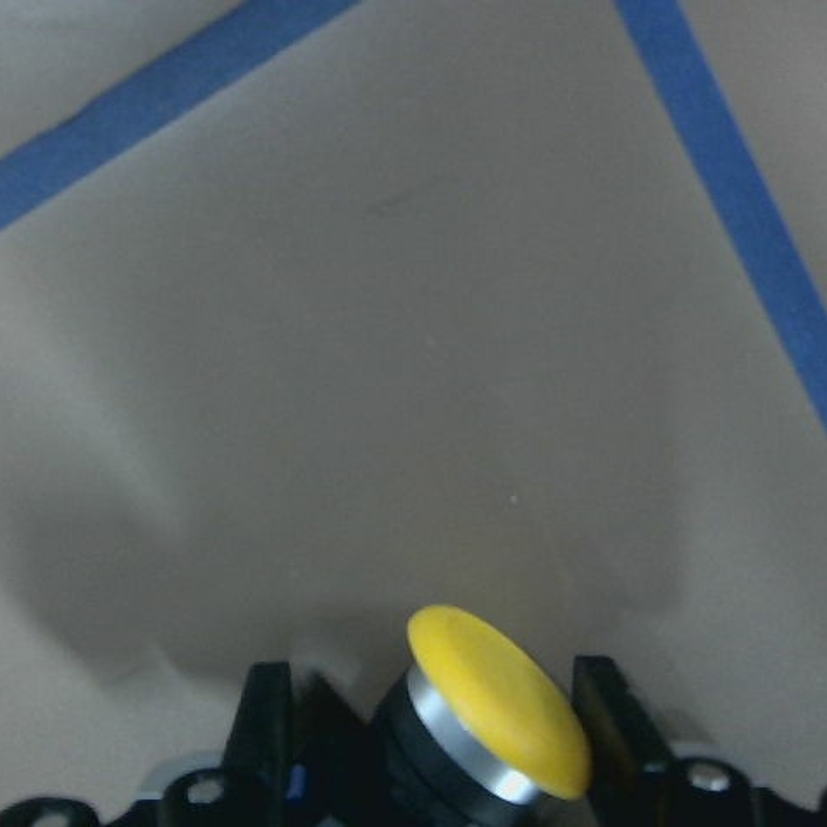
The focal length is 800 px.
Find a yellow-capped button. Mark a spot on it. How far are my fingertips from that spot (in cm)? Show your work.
Where the fingertips would meet: pixel (428, 703), depth ≈ 16.0 cm
Yellow-capped button: pixel (490, 681), depth ≈ 13.1 cm
Forward = object depth − fingertip depth = 13.1 − 16.0 = -2.9 cm
Right of the fingertips ≈ 0.8 cm
Down from the fingertips ≈ -1.4 cm
Straight-line distance = √(forward² + right² + down²) = √((-2.9)² + 0.8² + (-1.4)²) = 3.3 cm
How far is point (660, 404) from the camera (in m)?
0.152
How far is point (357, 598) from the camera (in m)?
0.156
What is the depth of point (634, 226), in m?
0.146
